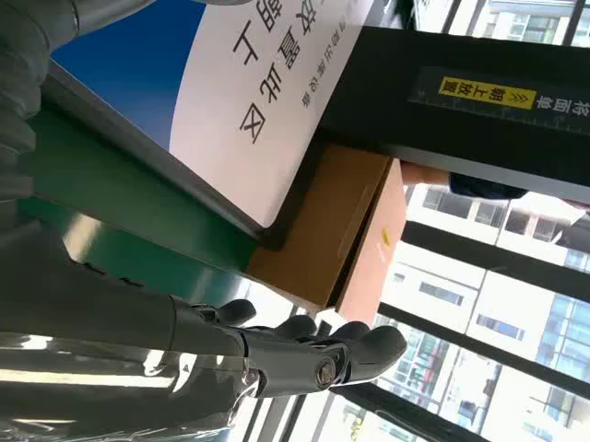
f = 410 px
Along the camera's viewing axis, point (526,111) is 39.7 cm out.
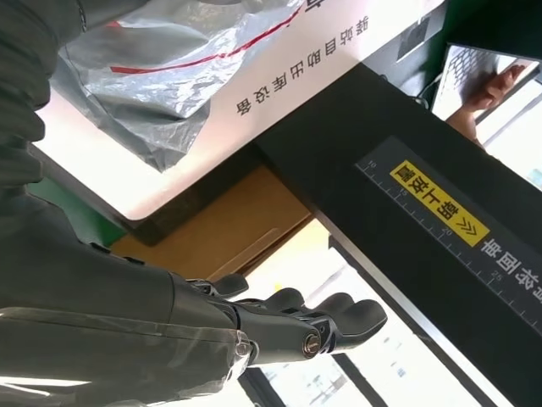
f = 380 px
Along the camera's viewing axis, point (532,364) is 25.0 cm out.
